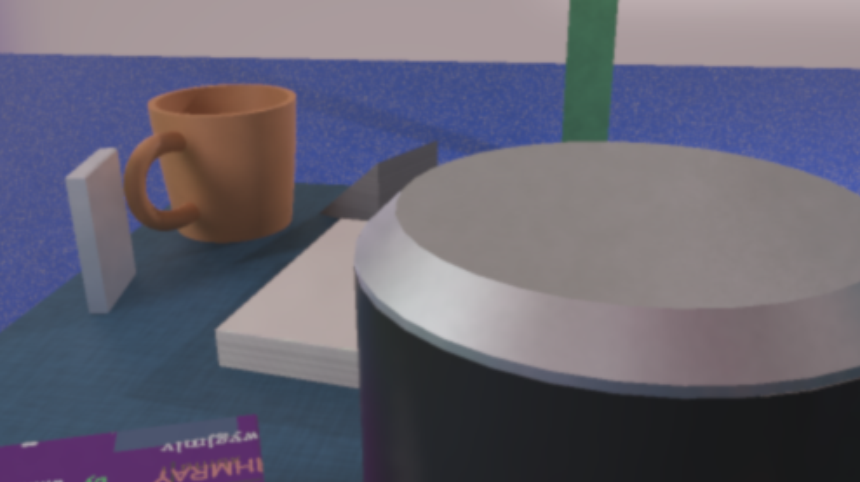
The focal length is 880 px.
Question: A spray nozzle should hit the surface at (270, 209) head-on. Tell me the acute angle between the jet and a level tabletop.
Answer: about 7 deg

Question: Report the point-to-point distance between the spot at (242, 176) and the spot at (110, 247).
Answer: about 7.9 cm

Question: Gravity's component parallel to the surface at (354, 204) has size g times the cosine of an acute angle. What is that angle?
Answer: about 0 deg

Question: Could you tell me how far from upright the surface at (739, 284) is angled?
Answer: about 90 deg

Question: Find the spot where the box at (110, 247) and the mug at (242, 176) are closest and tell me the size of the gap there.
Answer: about 0.4 cm

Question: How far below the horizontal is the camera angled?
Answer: about 22 deg

